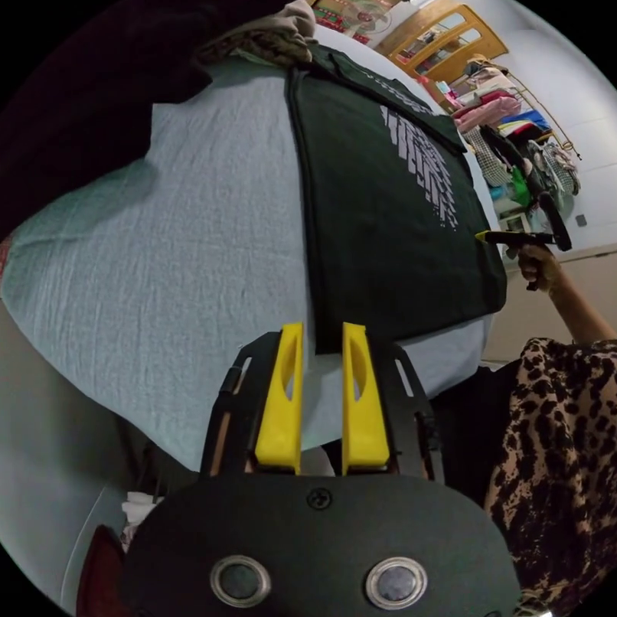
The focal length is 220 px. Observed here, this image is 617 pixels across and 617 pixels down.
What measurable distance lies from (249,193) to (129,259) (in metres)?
0.123

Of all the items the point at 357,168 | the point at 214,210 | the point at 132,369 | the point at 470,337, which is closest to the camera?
the point at 132,369

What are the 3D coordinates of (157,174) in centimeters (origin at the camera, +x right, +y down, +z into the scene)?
(-14.3, -12.9, 15.4)

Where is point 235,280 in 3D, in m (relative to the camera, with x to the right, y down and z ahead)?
(-0.061, -0.024, 0.174)

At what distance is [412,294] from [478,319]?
0.226 meters

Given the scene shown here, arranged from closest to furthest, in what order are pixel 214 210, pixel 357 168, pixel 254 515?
1. pixel 254 515
2. pixel 214 210
3. pixel 357 168

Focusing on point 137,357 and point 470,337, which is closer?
point 137,357

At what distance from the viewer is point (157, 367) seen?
0.458ft

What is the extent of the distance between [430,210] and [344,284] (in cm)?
24.6

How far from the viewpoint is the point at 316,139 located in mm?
230

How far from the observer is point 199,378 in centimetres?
15.3

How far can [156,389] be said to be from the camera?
5.38 inches

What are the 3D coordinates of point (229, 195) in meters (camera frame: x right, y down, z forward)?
(-0.074, -0.106, 0.181)

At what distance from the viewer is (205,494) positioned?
1.58 inches

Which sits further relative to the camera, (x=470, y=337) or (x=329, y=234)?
(x=470, y=337)

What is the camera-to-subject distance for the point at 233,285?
173 millimetres

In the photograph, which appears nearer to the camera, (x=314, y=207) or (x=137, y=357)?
(x=137, y=357)

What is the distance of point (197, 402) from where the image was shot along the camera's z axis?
150mm

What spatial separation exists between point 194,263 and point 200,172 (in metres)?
0.096

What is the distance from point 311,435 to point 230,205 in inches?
8.97

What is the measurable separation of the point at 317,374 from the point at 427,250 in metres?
0.242

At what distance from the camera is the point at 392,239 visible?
0.254m

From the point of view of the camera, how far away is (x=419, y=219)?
0.958 ft
